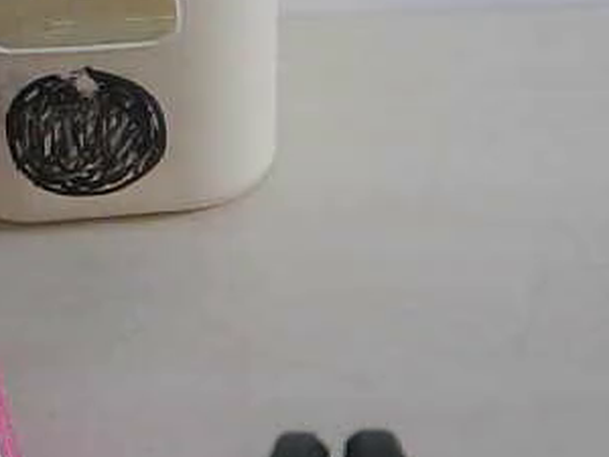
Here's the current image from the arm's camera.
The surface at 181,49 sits 0.398 metres from the camera.
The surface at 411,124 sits 0.526 metres from the camera.
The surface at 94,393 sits 0.364 metres from the camera.
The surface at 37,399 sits 0.363 metres from the camera.
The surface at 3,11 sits 0.425 metres from the camera.
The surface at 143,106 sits 0.410 metres from the camera.
